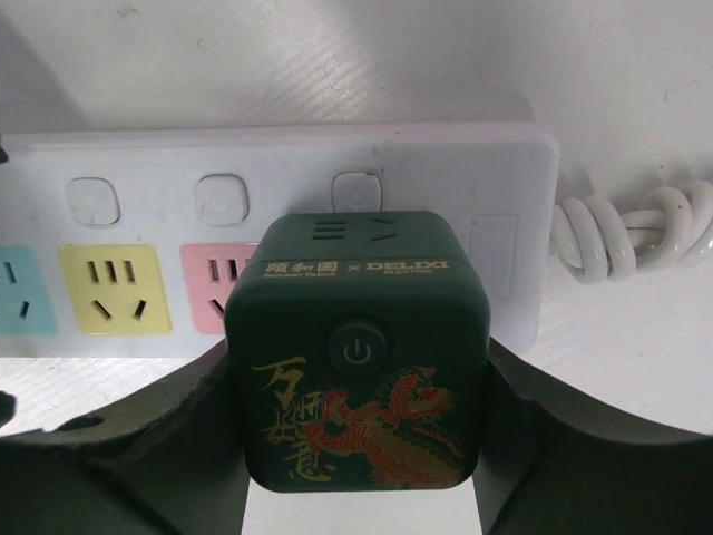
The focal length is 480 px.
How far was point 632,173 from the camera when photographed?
0.543 feet

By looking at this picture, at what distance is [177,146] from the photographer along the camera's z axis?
0.436ft

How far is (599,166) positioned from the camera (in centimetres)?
16.6

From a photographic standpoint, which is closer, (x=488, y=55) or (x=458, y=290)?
(x=458, y=290)

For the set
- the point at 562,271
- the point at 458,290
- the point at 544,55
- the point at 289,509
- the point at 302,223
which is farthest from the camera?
the point at 289,509

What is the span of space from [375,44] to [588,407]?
0.413 ft

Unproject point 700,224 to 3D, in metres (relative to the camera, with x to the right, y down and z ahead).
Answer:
(0.113, -0.014, 0.154)

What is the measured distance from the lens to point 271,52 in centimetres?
15.7

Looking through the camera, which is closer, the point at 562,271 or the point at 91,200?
the point at 91,200

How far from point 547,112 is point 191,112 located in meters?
0.121

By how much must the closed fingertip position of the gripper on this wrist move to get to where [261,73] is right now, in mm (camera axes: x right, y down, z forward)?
(-32, -83, 10)

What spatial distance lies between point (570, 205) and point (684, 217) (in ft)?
0.116

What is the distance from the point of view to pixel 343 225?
5.01 inches

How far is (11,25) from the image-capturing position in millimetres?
158

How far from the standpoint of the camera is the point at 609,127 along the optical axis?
0.527 ft

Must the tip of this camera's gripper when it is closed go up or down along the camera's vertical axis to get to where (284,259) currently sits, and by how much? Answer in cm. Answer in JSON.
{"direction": "up", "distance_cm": 2.0}

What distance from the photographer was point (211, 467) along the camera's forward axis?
8.6 centimetres

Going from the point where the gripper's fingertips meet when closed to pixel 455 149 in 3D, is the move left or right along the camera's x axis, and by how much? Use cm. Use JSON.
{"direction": "right", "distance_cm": 2.8}

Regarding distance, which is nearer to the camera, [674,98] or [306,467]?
[306,467]

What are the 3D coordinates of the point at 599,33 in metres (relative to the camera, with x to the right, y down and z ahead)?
(0.076, -0.073, 0.148)

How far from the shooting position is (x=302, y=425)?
10.2 cm

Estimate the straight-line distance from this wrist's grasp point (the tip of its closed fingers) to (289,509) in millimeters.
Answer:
129

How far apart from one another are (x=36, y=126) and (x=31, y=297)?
63 mm

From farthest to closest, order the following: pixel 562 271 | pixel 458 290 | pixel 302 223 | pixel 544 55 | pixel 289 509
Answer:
1. pixel 289 509
2. pixel 562 271
3. pixel 544 55
4. pixel 302 223
5. pixel 458 290

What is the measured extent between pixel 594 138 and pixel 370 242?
0.100m

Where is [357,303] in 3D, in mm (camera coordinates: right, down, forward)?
(0, 7, 92)

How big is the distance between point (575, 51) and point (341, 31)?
0.076 meters
